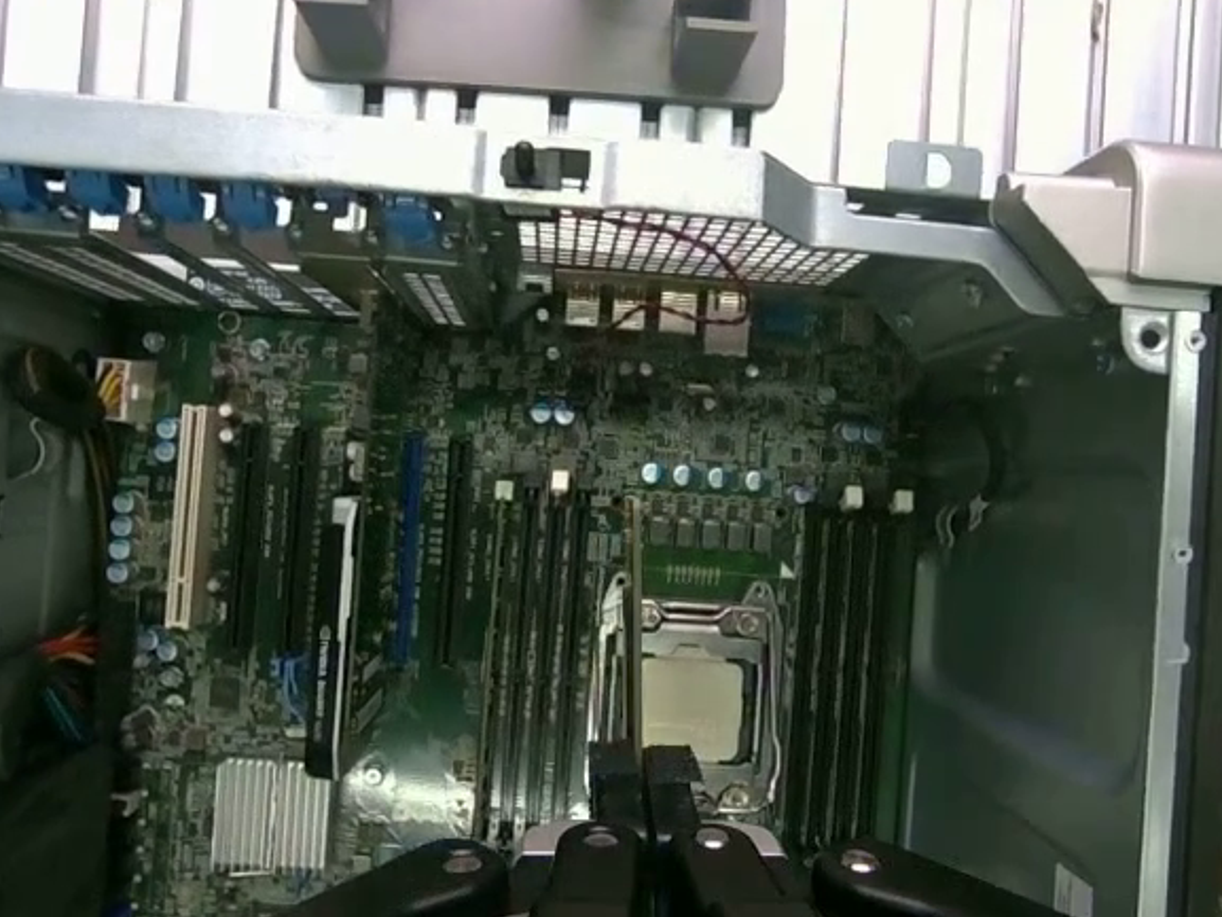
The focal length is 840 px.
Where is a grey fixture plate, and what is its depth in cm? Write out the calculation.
Position in the image: (483, 13)
Edges: (301, 23), (782, 23)
Span in pixels = 782 - 301 = 481 px
Actual span: about 20.0 cm
Distance = focal length * actual span / span in pixels = 840 * 20.0 / 481 = 34.9 cm
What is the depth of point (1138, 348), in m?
0.197
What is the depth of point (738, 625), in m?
0.333
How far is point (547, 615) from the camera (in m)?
0.331
